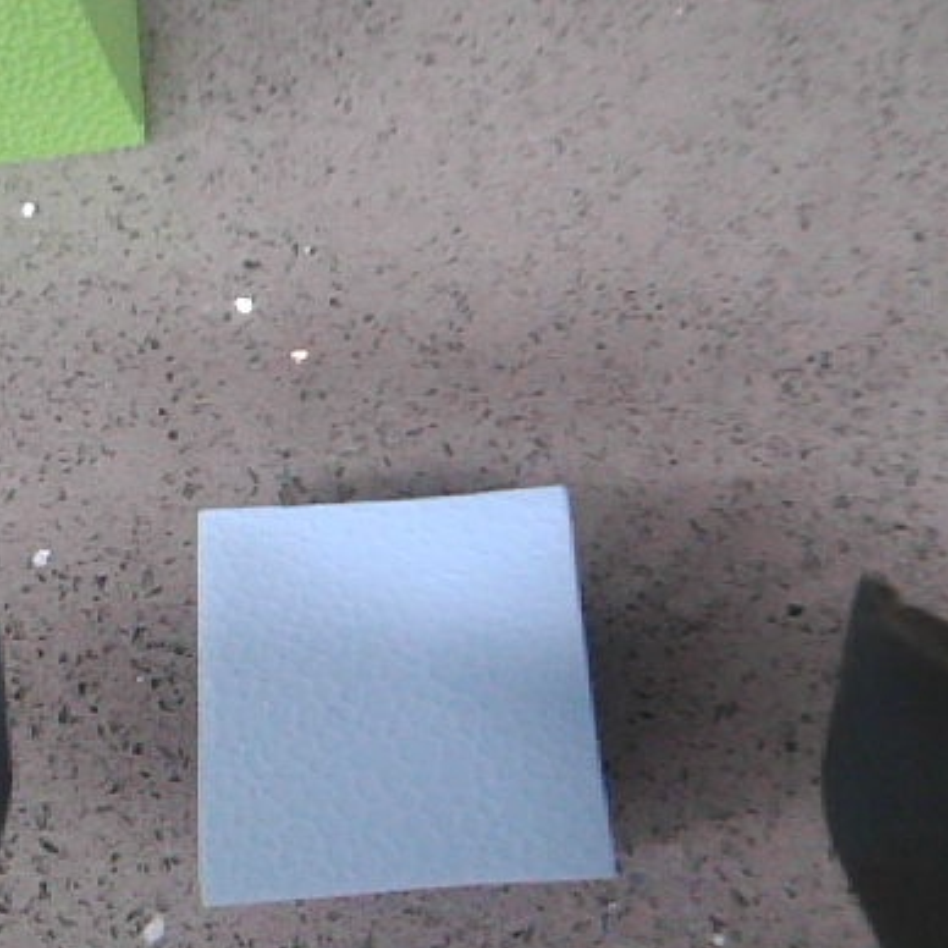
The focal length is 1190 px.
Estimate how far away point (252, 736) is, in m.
0.18
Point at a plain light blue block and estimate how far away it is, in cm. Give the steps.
Pixel: (397, 717)
Endpoints: (198, 709), (588, 681)
Apparent span = √((588 - 198)² + (709 - 681)²) = 391 px
Actual span ≈ 5.9 cm
Depth = focal length · actual span / apparent span = 1190 · 5.9 / 391 = 18.0 cm
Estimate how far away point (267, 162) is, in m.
0.28
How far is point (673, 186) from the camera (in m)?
0.28
